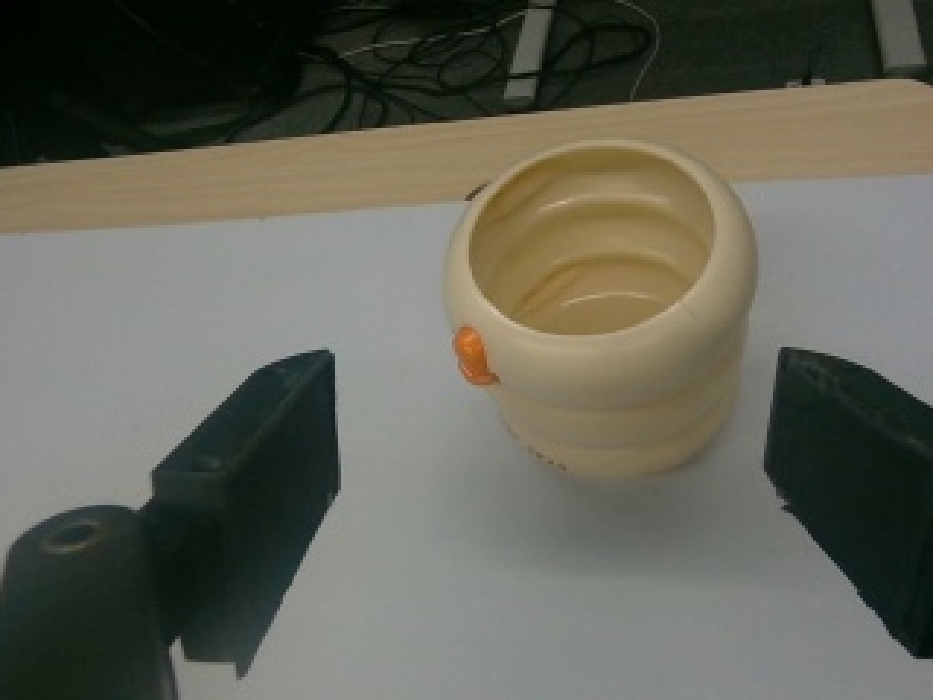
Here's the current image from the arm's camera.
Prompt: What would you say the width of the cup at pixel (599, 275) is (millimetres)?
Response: The cup at pixel (599, 275): about 90 millimetres.

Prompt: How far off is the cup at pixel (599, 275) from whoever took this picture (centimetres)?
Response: Looks like 26.7 centimetres.

